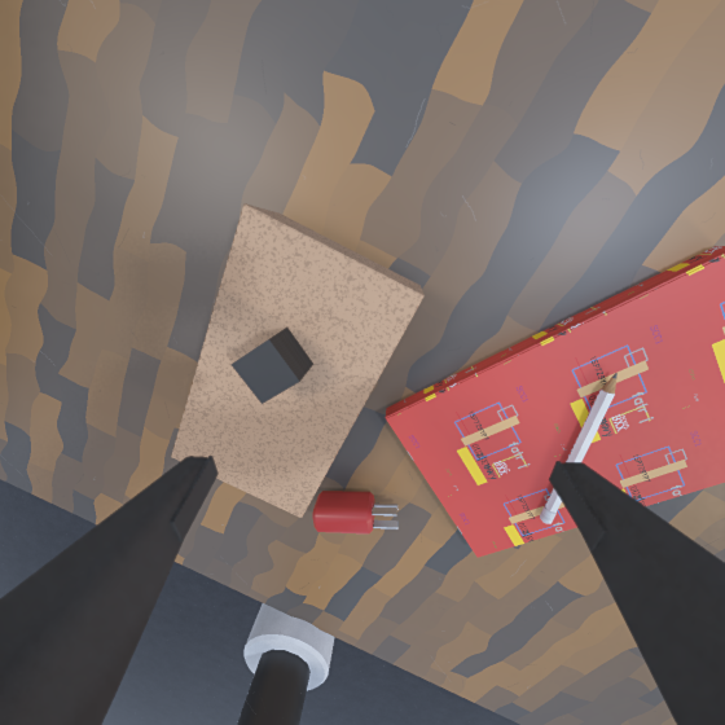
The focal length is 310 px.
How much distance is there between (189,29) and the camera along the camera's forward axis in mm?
165

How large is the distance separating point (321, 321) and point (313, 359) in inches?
0.85

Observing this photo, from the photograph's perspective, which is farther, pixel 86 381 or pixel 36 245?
pixel 86 381

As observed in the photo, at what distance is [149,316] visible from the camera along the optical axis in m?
0.226

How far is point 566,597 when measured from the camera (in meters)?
0.266

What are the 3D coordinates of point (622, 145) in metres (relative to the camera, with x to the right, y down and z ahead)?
(0.131, -0.110, 0.159)

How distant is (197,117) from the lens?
17.8 centimetres

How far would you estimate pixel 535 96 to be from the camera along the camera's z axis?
0.513 feet

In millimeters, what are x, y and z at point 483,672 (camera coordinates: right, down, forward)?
(121, 311, 314)

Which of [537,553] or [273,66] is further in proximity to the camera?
[537,553]

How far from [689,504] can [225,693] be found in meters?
2.432

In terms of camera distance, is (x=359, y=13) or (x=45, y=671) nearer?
(x=45, y=671)

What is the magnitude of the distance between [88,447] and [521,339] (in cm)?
36.2

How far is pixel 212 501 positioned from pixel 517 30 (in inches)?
14.73

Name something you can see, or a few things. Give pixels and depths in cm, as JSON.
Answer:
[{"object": "pencil", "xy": [583, 440], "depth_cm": 19.3}, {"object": "box", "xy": [330, 330], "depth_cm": 16.4}, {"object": "charger", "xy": [351, 513], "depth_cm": 23.1}, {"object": "book", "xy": [550, 394], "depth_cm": 19.3}, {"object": "cube", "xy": [273, 365], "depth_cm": 14.7}]

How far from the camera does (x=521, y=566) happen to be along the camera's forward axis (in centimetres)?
26.1

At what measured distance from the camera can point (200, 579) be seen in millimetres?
1384

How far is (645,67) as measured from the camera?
0.148m
